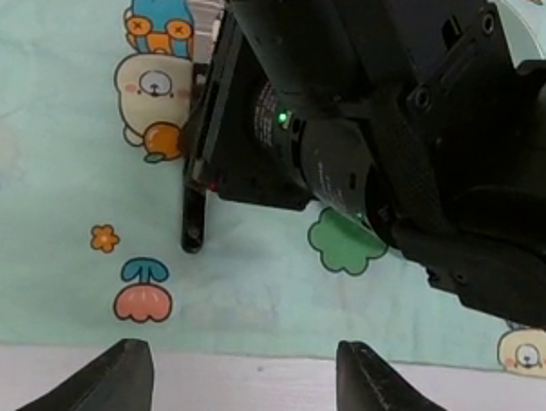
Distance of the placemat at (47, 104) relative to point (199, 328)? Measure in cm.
15.6 cm
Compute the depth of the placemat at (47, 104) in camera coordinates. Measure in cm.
41.1 cm
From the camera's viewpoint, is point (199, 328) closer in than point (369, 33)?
no
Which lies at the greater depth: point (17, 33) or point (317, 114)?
point (17, 33)
